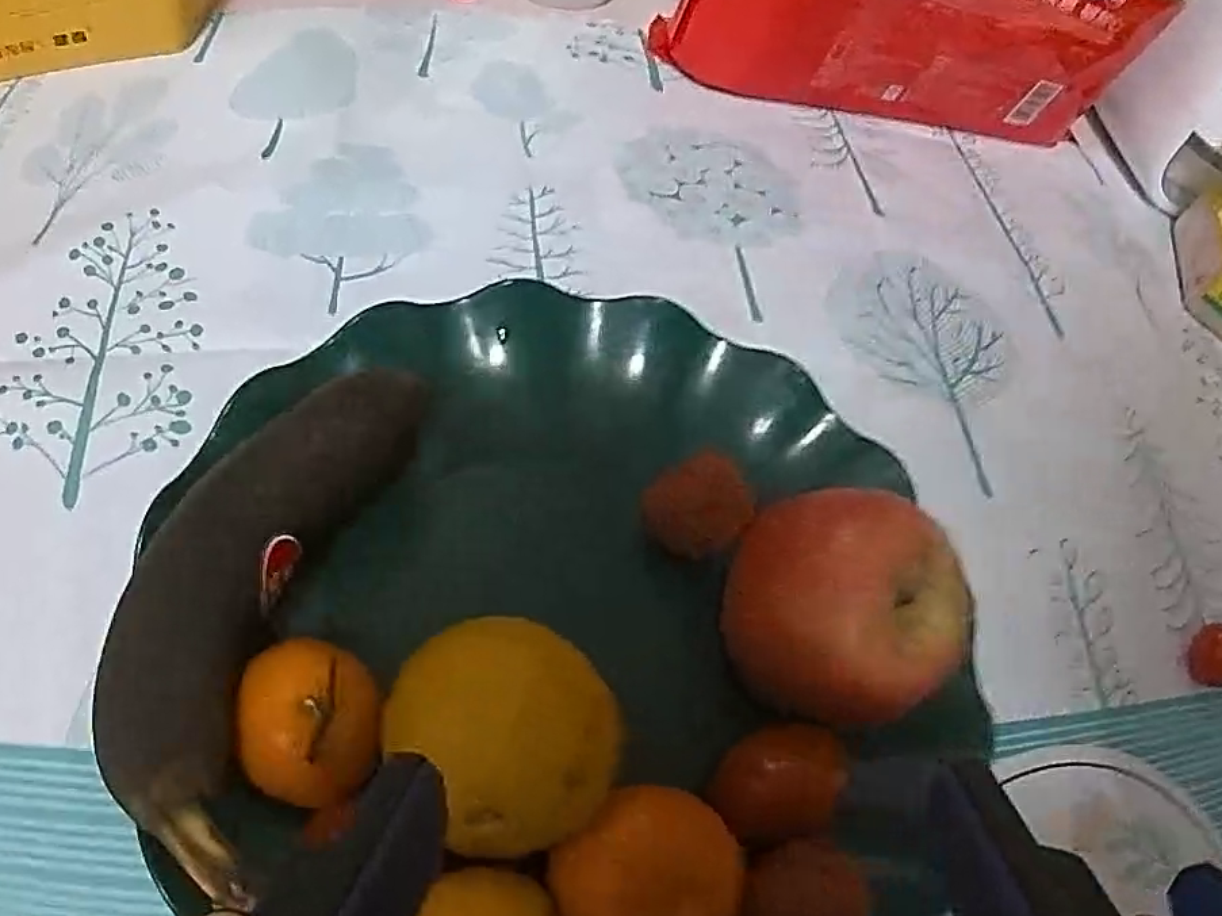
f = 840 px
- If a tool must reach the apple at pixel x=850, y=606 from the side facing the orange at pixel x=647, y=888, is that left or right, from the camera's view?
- Left.
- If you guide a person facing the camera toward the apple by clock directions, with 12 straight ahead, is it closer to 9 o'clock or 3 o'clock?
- 9 o'clock.
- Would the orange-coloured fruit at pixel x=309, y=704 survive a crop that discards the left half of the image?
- No.
